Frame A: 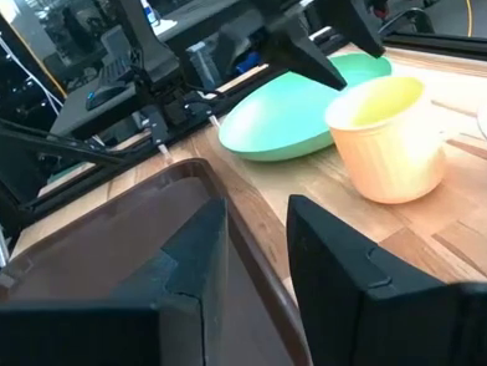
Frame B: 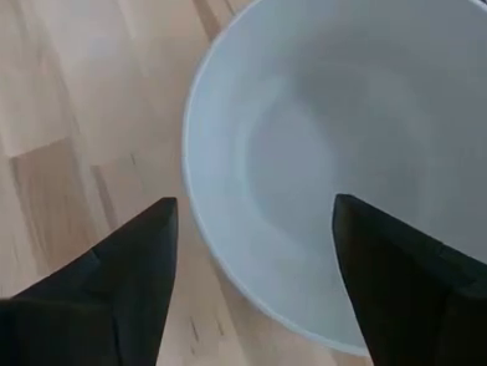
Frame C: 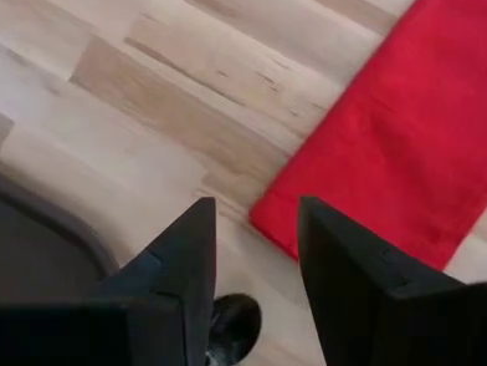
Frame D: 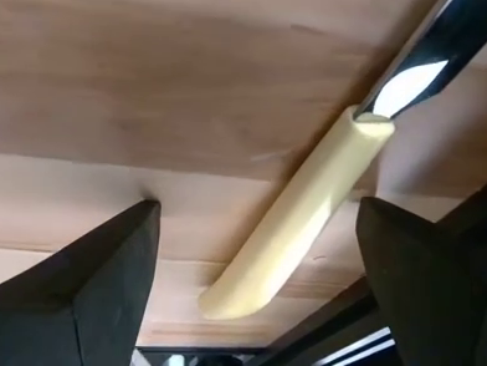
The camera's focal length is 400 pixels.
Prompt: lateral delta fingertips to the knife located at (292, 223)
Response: Right 0.8 cm.

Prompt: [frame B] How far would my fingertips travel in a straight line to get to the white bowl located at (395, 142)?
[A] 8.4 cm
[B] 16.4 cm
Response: [B] 16.4 cm

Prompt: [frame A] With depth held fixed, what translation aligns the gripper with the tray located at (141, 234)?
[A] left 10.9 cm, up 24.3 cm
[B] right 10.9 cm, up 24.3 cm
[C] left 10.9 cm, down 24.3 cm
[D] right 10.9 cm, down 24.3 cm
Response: [C] left 10.9 cm, down 24.3 cm

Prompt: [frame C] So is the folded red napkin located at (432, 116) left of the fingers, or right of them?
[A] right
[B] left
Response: [A] right

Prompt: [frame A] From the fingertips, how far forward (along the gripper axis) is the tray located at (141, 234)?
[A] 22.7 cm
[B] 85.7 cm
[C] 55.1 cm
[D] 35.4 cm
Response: [D] 35.4 cm

